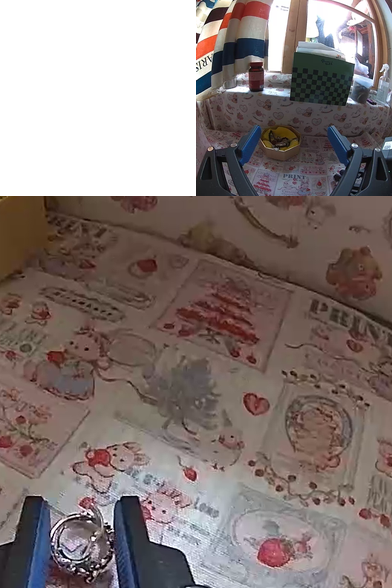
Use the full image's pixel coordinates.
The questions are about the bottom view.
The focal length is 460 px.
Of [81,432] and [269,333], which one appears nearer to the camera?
[81,432]

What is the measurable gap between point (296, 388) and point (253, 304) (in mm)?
59

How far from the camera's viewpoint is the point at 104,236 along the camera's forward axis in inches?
9.93

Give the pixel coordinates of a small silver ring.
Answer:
(80, 547)

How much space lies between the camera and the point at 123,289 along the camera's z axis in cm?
21.8

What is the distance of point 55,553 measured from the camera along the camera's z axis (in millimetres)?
125

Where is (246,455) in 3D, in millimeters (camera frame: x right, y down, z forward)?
(19, 23, 163)

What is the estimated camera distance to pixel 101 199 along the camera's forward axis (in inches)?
9.92

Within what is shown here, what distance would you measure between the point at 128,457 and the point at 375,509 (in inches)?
3.65

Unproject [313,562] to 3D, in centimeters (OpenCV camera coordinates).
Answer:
(4.0, 5.4, 13.8)

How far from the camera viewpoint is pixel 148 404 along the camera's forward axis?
17.0 centimetres

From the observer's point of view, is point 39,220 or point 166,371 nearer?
point 166,371

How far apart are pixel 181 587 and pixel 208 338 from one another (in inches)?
5.23

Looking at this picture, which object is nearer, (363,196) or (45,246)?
(363,196)

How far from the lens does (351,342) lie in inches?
8.82

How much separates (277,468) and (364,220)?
0.442 feet

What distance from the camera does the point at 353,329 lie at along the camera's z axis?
0.232 meters

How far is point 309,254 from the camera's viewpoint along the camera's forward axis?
0.774ft
